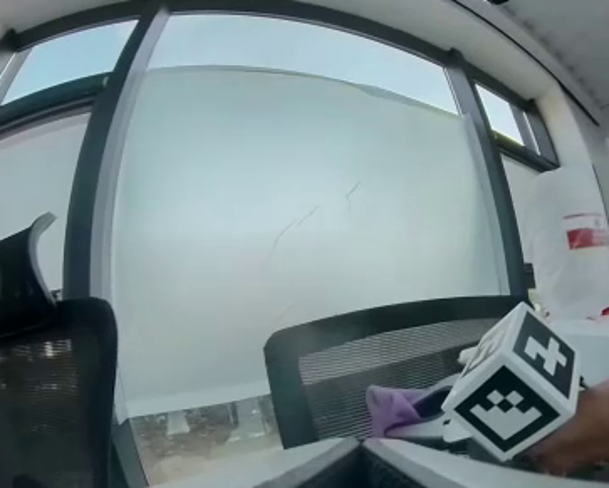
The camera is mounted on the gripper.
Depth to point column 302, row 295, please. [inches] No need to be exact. around 33 in
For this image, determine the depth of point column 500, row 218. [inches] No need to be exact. around 44 in
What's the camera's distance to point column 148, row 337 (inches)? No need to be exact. around 28 in
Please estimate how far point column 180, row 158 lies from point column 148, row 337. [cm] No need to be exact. around 60 cm
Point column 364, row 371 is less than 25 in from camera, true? yes
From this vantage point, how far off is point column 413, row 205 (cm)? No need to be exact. around 105 cm
